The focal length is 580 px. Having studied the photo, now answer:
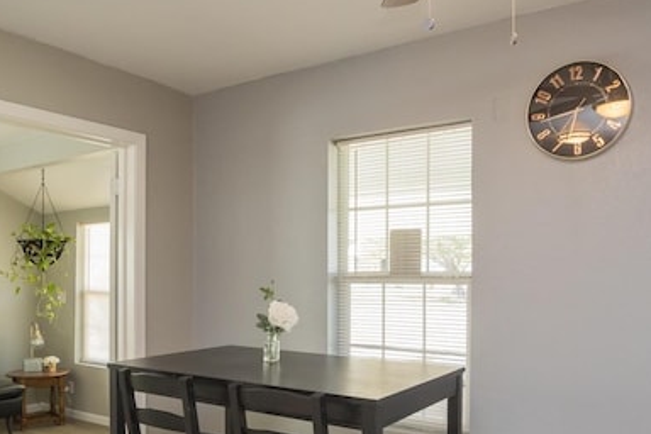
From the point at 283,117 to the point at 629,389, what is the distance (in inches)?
88.4

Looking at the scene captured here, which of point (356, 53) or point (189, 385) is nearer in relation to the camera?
point (189, 385)

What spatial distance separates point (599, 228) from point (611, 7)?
0.92m

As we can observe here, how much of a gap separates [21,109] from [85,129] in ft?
1.22

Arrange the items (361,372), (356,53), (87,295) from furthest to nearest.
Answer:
(87,295), (356,53), (361,372)

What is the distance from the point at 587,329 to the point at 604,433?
0.43m

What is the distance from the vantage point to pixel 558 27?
266cm

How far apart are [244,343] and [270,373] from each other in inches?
54.2

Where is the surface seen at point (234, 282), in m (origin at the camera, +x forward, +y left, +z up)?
(3.57, 0.57, -0.41)

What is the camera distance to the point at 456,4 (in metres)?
2.62

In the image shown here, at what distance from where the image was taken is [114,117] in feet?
10.8

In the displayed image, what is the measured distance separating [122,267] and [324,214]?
1.27 metres

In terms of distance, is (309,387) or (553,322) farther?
(553,322)

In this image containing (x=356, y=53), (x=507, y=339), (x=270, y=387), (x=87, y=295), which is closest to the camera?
(x=270, y=387)

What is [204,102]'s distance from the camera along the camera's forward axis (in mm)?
3812

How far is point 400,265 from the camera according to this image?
3044mm

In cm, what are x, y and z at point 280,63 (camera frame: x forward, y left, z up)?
(332, 26, 86)

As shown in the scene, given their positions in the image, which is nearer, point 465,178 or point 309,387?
point 309,387

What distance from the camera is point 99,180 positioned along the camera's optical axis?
4.95m

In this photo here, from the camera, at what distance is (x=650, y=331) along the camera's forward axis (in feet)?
7.81

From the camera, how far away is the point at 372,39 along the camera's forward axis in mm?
2997

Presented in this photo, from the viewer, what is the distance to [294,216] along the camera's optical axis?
3.37 metres

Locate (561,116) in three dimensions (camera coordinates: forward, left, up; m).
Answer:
(2.61, -1.02, 0.43)
